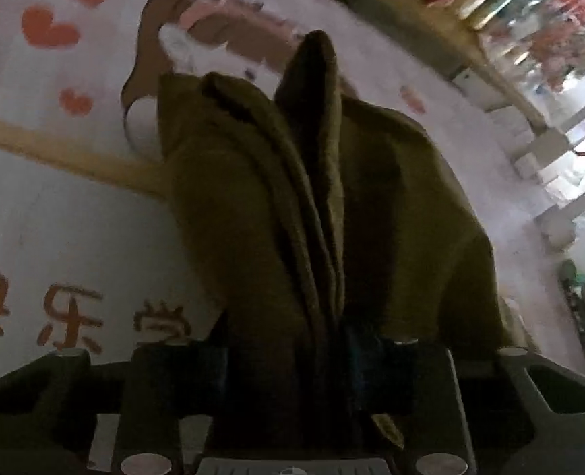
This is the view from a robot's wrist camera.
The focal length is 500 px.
Depth-wise, pixel (434, 83) or pixel (17, 426): which comes first?
a: pixel (434, 83)
b: pixel (17, 426)
b

What is the range offset of pixel (532, 215) behind pixel (217, 288)?
a: 21 centimeters
b: 43 centimeters
b

please estimate depth for pixel (513, 215)
a: 106 centimeters
b: 51 centimeters
b

Give me the range from the camera to pixel (260, 327).
a: 12 centimeters
b: 26 centimeters
a

Say how far pixel (434, 83) is from pixel (257, 312).
a: 51 centimeters
b: 81 centimeters
a

